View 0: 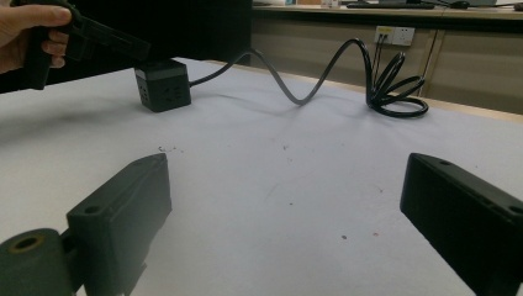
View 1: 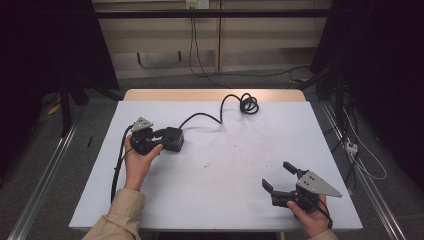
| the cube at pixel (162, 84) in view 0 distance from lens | 35.3 centimeters |
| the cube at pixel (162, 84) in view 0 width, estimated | 7.0 centimeters |
